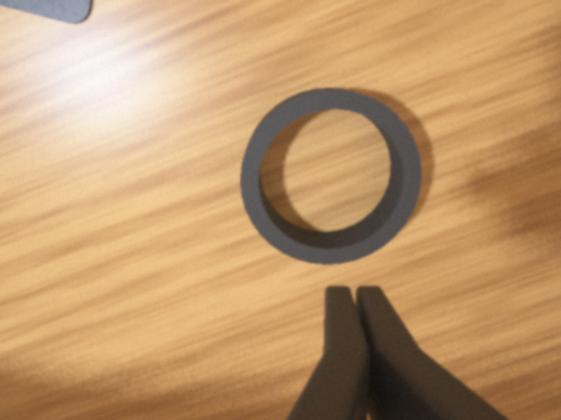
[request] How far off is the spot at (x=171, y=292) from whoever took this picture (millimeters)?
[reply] Somewhere near 249 mm.
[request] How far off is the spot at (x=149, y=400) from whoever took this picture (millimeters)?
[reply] Somewhere near 278 mm.
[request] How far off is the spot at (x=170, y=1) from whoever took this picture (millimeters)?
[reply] Somewhere near 190 mm.
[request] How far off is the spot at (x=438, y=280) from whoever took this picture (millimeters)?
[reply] Somewhere near 249 mm.
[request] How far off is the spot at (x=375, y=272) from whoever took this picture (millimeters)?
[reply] Somewhere near 246 mm.
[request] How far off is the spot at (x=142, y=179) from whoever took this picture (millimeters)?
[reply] Somewhere near 223 mm.
